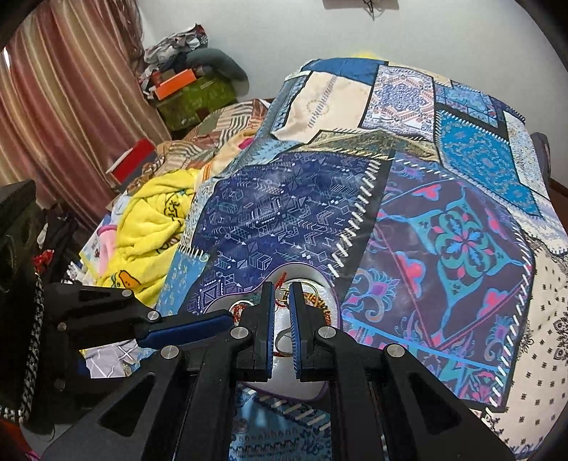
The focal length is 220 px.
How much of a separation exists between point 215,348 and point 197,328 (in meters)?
0.049

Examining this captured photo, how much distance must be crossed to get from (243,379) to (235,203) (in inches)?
8.54

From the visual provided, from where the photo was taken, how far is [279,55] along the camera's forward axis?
1113 millimetres

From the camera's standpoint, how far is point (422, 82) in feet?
1.350

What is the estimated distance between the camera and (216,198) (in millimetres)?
279

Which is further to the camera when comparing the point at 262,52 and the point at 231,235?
the point at 262,52

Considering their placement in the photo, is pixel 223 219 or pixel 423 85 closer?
pixel 223 219

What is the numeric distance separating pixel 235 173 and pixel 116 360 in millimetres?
415

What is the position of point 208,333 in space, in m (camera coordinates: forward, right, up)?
(0.112, -0.043, -0.059)

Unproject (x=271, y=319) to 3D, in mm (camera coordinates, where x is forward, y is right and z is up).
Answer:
(87, -5, -37)

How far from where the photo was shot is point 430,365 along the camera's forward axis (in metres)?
0.122

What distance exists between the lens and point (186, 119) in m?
1.320

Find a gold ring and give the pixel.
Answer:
(285, 293)

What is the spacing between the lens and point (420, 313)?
147mm

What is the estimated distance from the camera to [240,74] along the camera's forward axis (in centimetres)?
128.6

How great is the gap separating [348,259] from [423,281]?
2.74 inches

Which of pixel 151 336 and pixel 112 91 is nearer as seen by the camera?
pixel 151 336

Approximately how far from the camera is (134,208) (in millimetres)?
413
